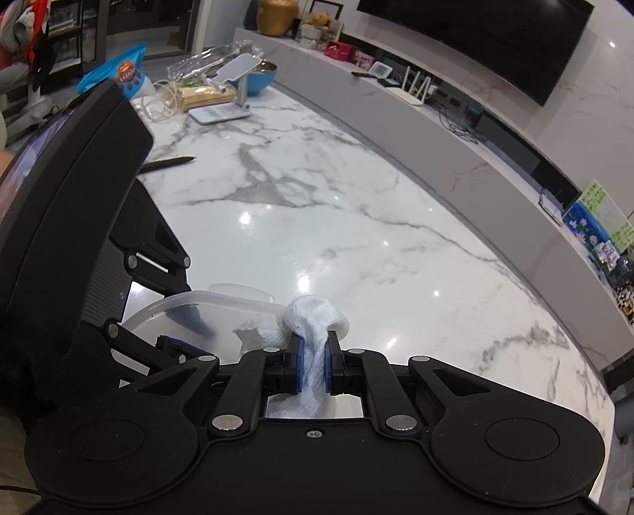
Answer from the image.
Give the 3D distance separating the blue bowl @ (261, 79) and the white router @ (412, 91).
45.7 inches

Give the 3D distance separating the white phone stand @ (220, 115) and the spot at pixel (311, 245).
12.4 inches

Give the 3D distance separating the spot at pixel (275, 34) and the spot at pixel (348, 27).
21.9 inches

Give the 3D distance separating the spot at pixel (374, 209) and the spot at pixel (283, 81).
68.4 inches

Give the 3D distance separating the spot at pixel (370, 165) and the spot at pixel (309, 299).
15.8 inches

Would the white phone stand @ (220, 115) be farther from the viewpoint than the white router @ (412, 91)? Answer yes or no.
no

